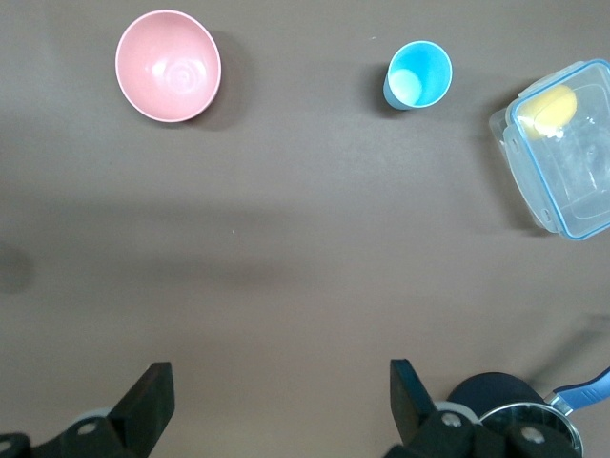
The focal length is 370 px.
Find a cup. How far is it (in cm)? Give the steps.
Position in the image: (420, 72)
Endpoints: (417, 41), (417, 108)
Size in pixels = 108 - 41 = 67 px
Physical size ≈ 8.9 cm
Depth = focal length × physical size / size in pixels = 370 × 8.9 / 67 = 49.1 cm
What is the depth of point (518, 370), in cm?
58.0
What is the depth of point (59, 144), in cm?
52.8
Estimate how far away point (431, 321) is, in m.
0.57
